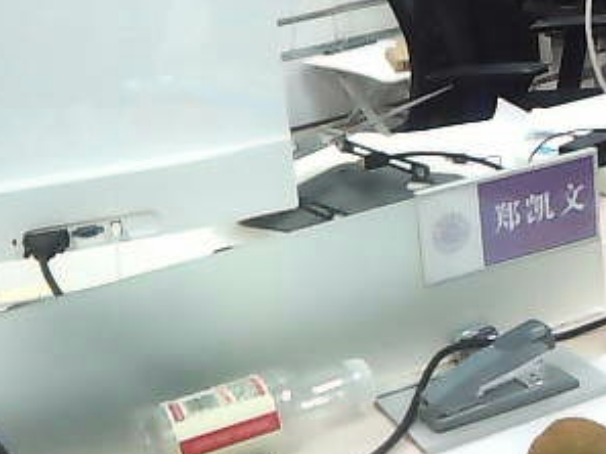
The longest side of the stapler at (504, 377) is approximately 4.2 inches.
The width across the stapler at (504, 377) works out to 2.0 inches.
